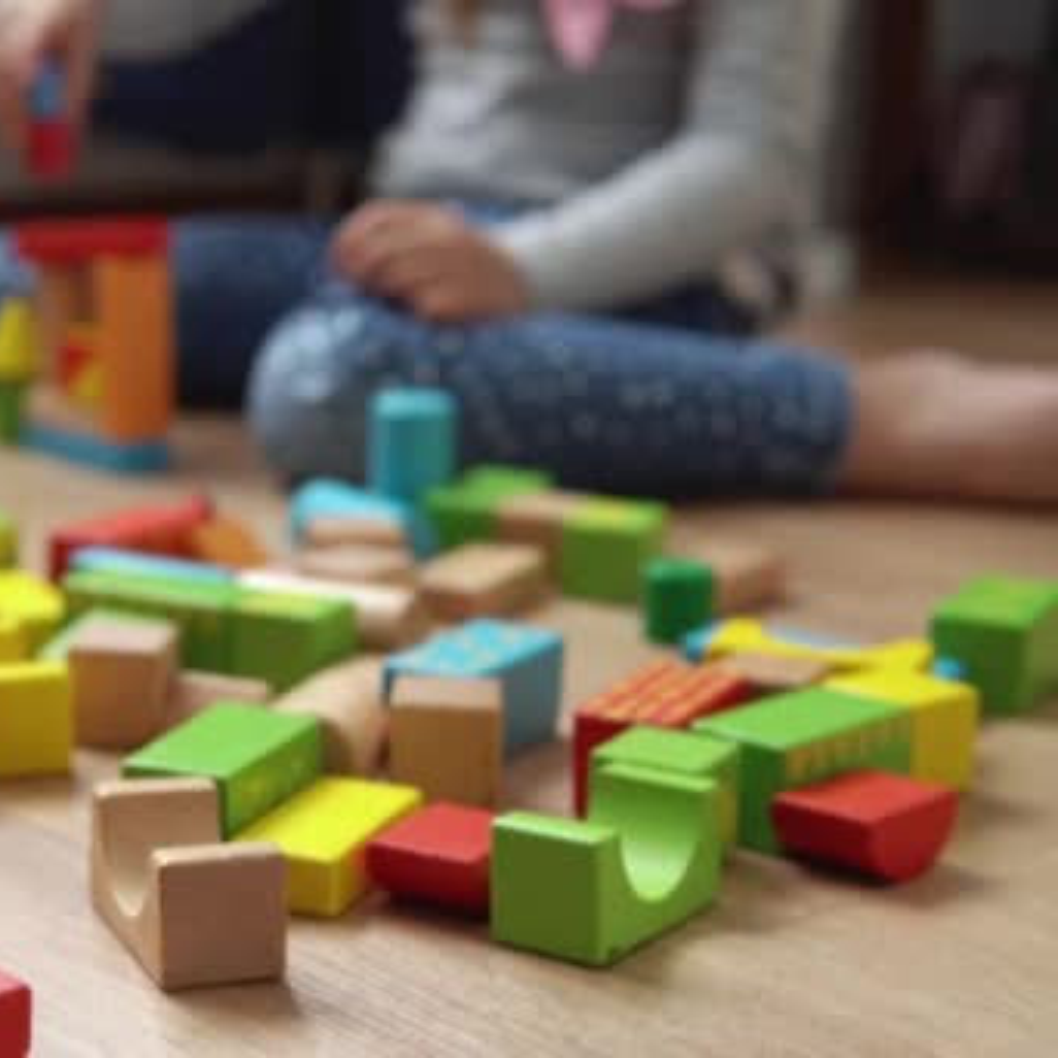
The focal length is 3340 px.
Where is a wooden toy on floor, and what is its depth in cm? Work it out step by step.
Pixel: (103, 341)
Edge pixels: (94, 221), (109, 468)
Span in pixels = sqrt((109 - 94)**2 + (468 - 221)**2) = 247 px
True span ~ 8.8 cm
Depth = focal length * true span / span in pixels = 3340 * 8.8 / 247 = 119.0 cm
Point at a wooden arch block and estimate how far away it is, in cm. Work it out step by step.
Pixel: (187, 886)
Edge pixels: (100, 787), (264, 979)
Span in pixels = sqrt((264 - 100)**2 + (979 - 787)**2) = 253 px
True span ~ 5.2 cm
Depth = focal length * true span / span in pixels = 3340 * 5.2 / 253 = 68.6 cm
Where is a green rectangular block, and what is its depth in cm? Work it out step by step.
Pixel: (805, 750)
Edge pixels: (740, 771), (907, 716)
Span in pixels = sqrt((907 - 740)**2 + (771 - 716)**2) = 176 px
True span ~ 4.0 cm
Depth = focal length * true span / span in pixels = 3340 * 4.0 / 176 = 75.9 cm
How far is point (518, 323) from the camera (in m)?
1.122
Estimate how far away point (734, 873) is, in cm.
75.3
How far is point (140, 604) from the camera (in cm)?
87.6
